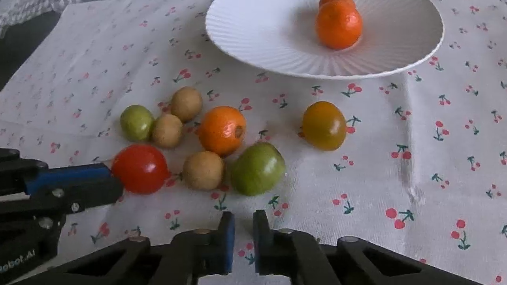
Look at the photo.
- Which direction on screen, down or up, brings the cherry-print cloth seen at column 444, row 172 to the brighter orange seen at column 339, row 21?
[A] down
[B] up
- [B]
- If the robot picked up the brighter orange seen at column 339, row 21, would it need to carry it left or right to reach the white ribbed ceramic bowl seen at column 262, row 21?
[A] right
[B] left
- [B]
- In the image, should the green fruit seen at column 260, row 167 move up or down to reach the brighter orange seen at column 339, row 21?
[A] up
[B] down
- [A]
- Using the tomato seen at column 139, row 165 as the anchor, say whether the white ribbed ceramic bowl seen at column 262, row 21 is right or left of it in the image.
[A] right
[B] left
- [A]
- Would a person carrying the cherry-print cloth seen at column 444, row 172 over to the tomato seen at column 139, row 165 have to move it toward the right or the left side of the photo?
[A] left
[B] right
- [A]
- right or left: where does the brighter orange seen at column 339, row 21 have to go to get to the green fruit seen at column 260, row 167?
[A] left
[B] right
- [A]
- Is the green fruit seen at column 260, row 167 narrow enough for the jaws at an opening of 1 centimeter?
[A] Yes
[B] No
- [B]
